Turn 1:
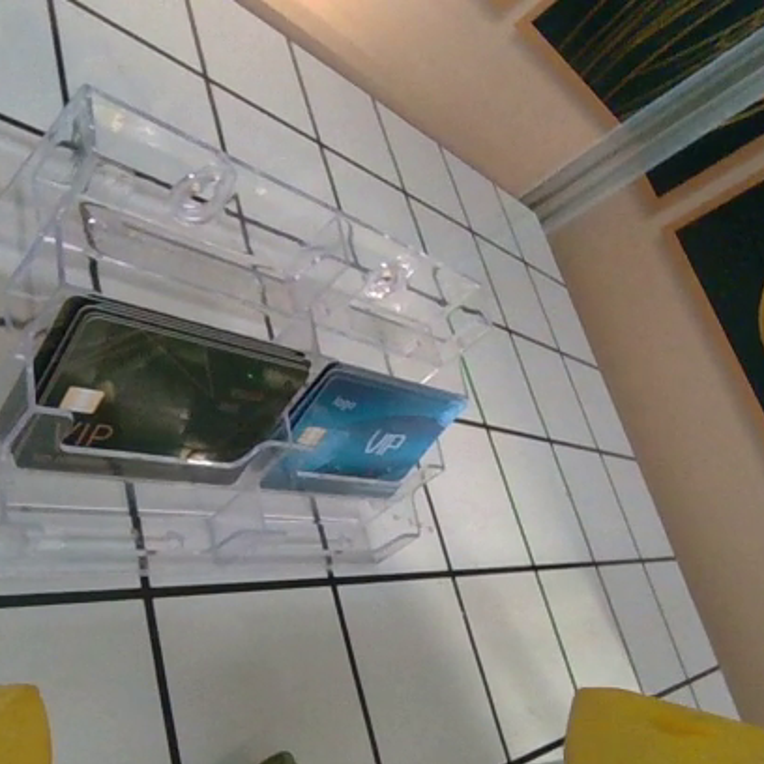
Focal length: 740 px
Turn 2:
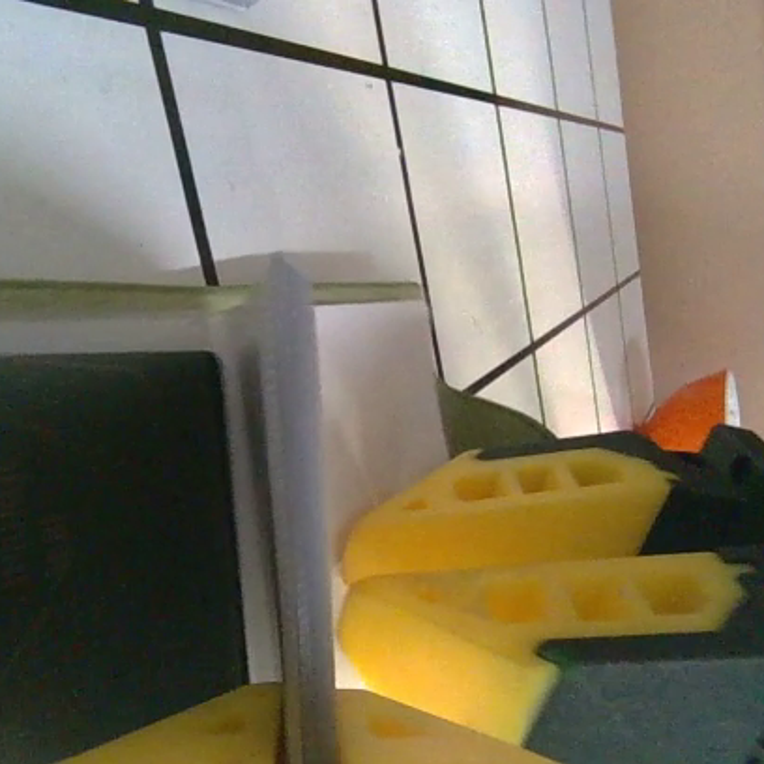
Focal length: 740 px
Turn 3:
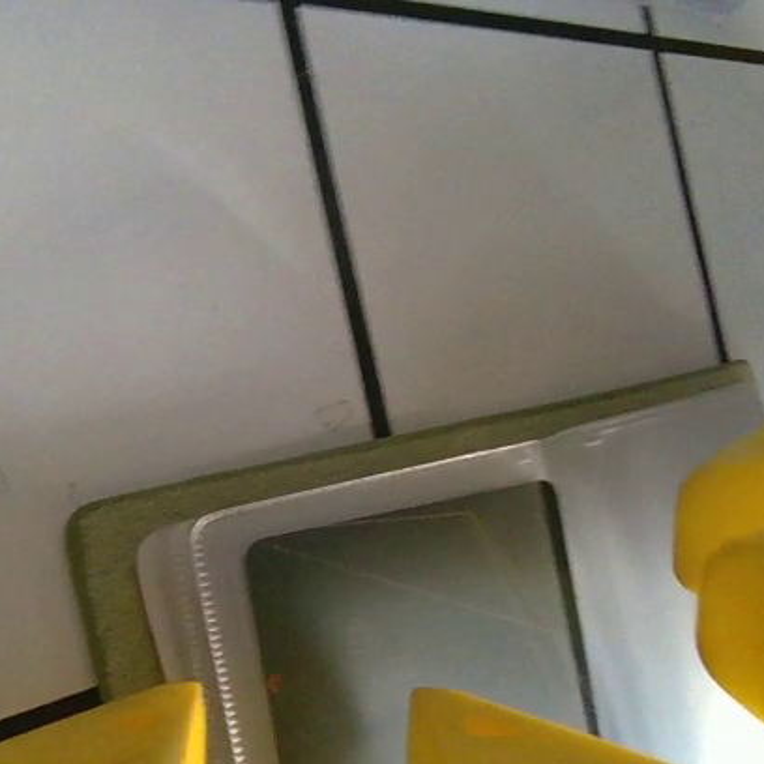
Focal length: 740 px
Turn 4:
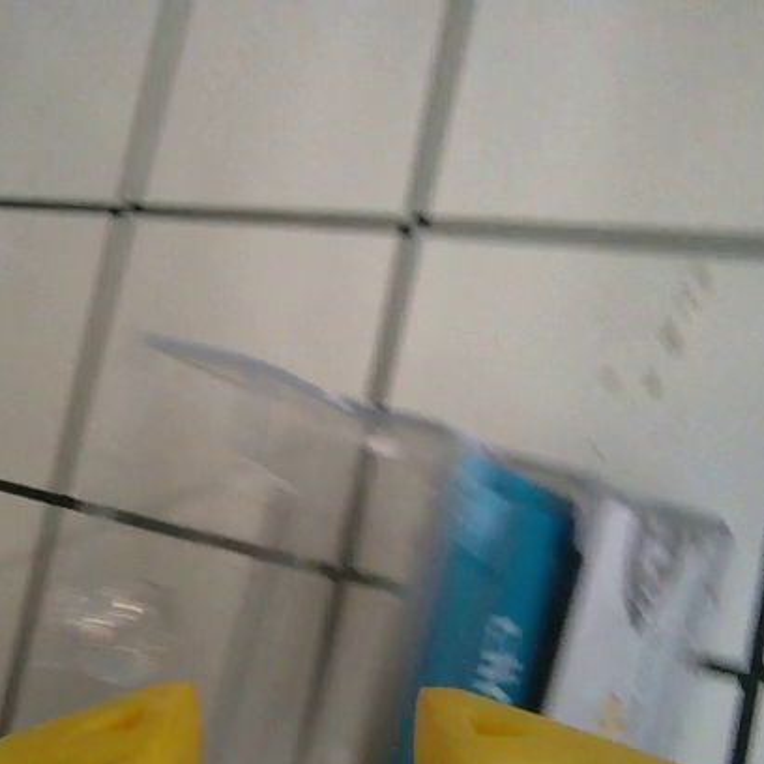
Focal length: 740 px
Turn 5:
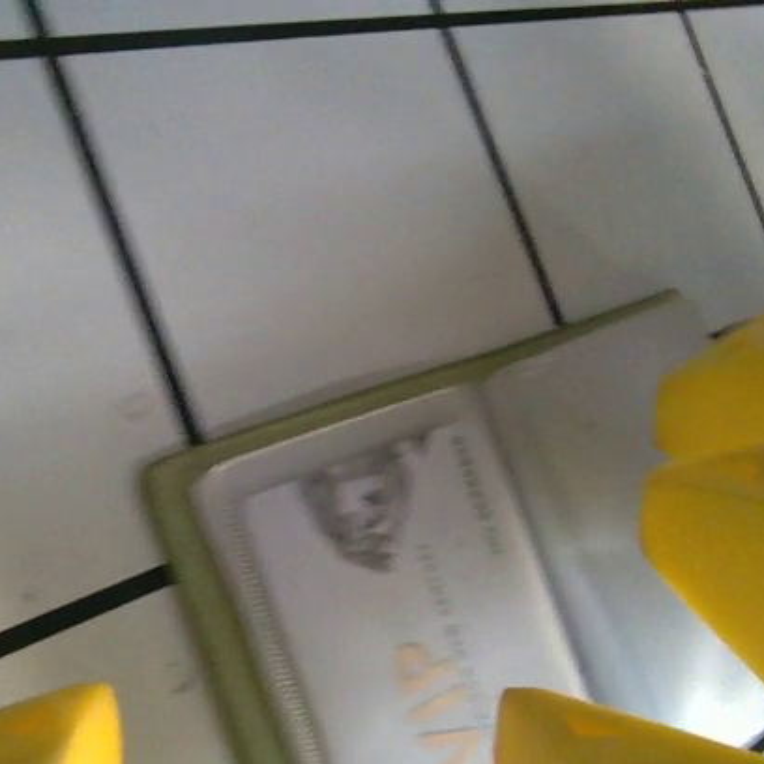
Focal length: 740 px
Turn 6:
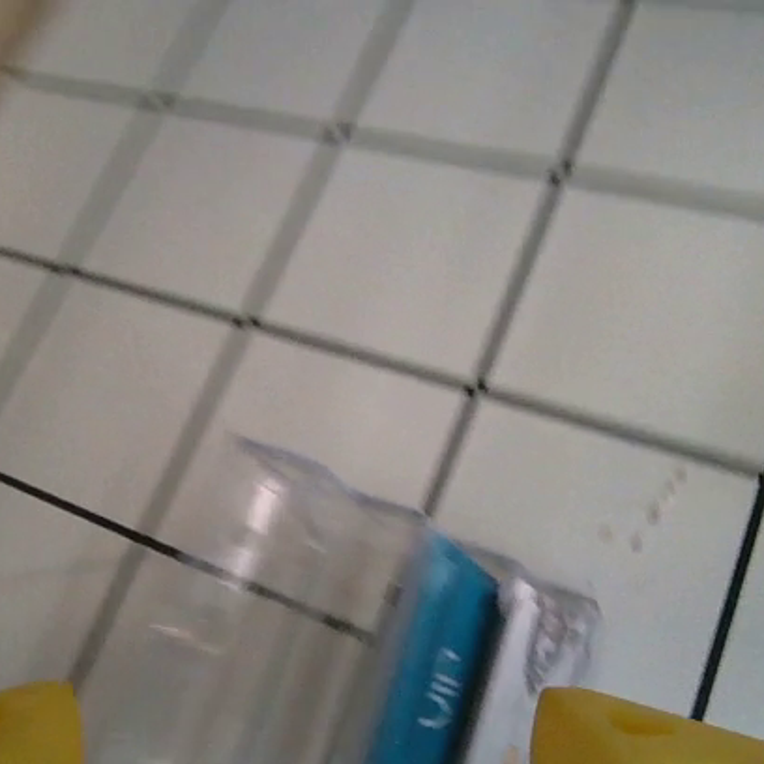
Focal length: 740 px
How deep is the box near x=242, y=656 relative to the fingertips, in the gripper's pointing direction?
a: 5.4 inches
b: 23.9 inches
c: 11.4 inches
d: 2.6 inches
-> a
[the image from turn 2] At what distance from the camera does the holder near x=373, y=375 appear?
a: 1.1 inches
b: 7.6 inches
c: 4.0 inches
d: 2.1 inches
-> b
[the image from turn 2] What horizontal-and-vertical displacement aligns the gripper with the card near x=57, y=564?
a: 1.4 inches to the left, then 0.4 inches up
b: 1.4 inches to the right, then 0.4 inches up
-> a
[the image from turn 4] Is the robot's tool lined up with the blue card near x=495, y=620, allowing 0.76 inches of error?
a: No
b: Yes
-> a
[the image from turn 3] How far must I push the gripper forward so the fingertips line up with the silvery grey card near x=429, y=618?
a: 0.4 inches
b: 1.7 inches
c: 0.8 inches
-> c
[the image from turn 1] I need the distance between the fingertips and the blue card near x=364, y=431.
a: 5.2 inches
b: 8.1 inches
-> b
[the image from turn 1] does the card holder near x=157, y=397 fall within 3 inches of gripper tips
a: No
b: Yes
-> a
